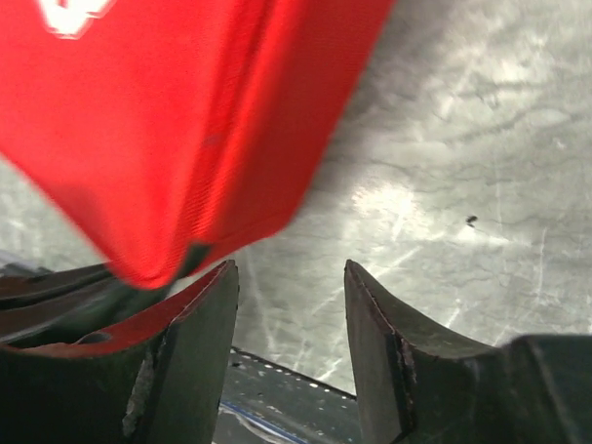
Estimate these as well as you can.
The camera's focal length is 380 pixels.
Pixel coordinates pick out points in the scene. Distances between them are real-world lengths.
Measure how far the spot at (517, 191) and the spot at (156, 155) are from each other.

Roughly 16.4 cm in a straight line.

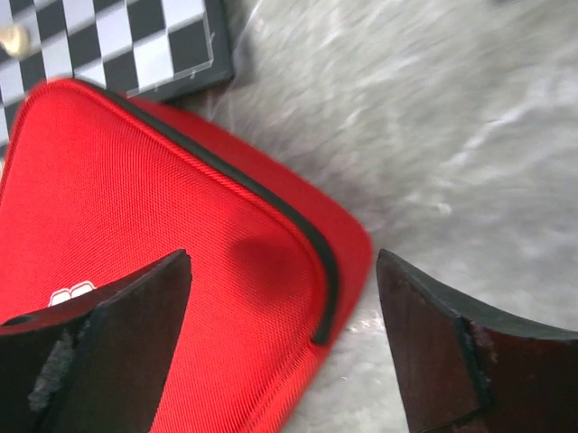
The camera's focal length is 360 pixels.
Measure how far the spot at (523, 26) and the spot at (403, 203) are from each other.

Roughly 11.9 cm in a straight line.

